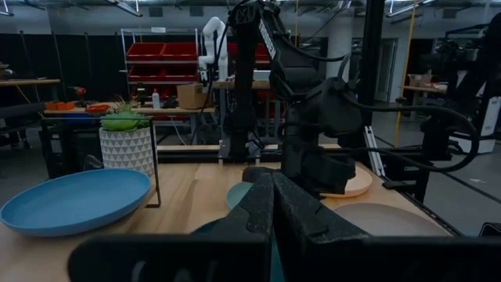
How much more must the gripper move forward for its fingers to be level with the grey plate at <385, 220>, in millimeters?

Estimated 296 mm.

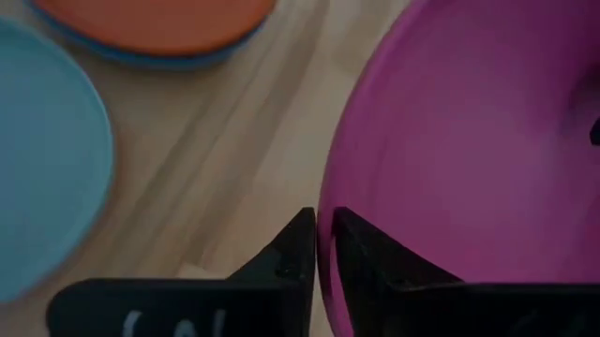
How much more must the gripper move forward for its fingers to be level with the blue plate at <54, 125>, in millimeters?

Estimated 97 mm.

